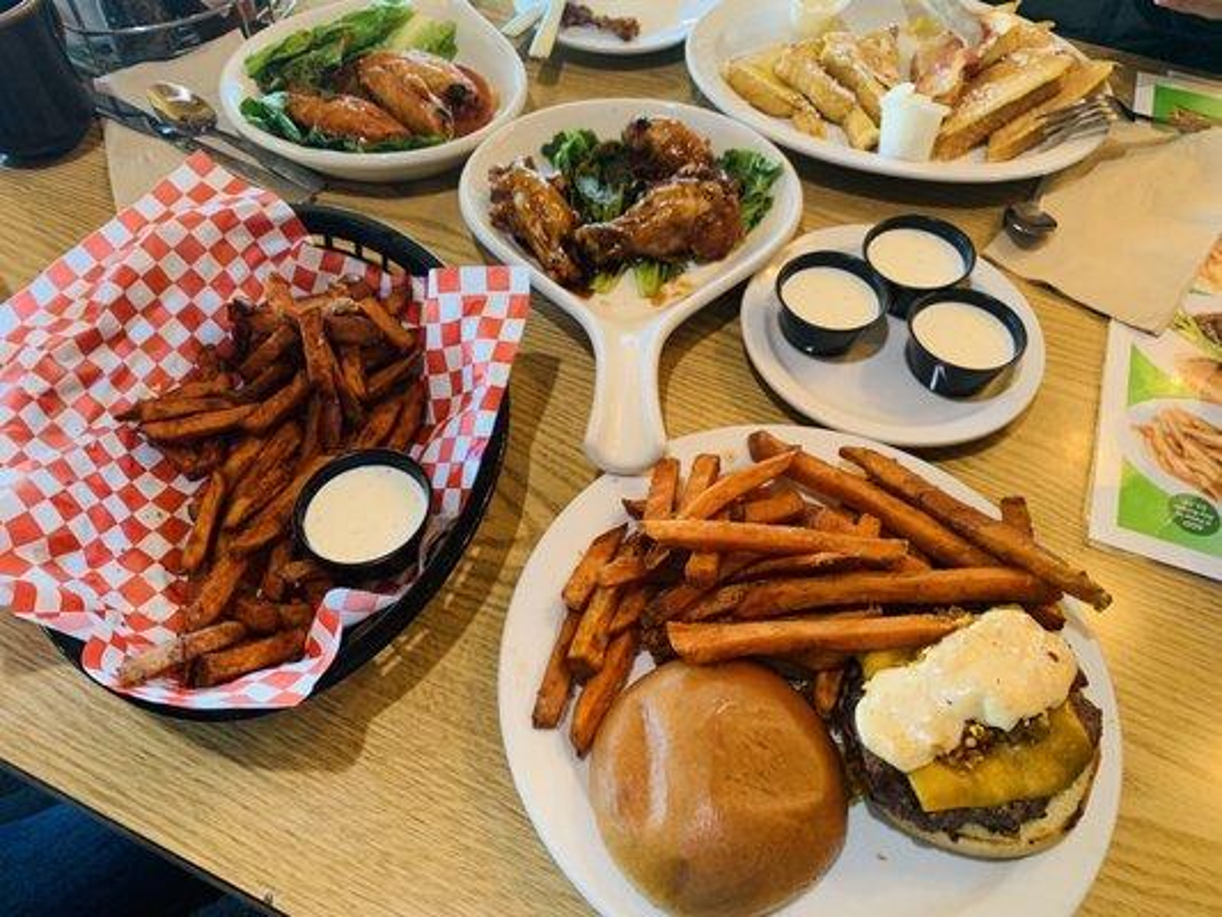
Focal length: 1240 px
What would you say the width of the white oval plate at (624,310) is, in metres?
0.138
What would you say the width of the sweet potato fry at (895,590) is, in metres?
0.011
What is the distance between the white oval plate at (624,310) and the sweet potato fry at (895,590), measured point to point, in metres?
0.218
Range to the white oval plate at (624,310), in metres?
0.618
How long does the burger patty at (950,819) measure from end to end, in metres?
0.085
